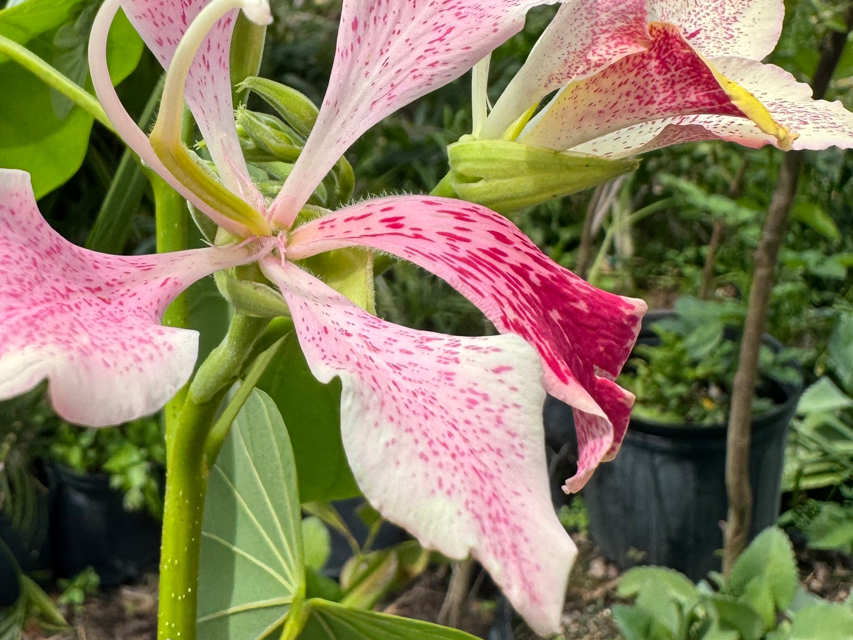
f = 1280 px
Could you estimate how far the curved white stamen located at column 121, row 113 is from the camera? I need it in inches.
Roughly 5.3 inches

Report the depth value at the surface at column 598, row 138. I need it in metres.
Roughly 0.147 metres

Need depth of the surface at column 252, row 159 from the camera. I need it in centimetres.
Roughly 15.2 centimetres

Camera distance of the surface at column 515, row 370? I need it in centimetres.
Roughly 11.9 centimetres

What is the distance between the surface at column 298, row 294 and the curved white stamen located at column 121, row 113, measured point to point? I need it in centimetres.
Roughly 2.7 centimetres

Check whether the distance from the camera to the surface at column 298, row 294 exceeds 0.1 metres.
Yes

